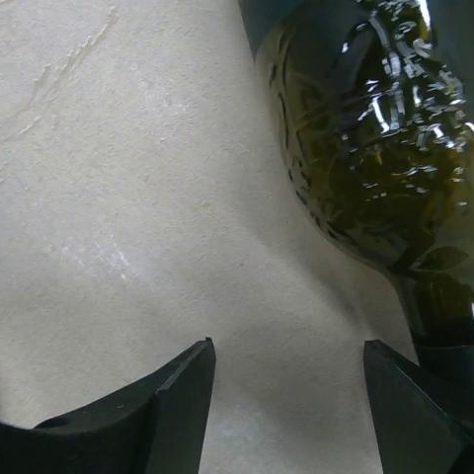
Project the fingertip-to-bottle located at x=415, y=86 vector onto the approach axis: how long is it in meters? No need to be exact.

0.01 m

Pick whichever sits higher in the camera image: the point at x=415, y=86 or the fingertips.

the point at x=415, y=86

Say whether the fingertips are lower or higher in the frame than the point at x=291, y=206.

lower

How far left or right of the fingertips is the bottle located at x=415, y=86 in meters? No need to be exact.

0.03 m right

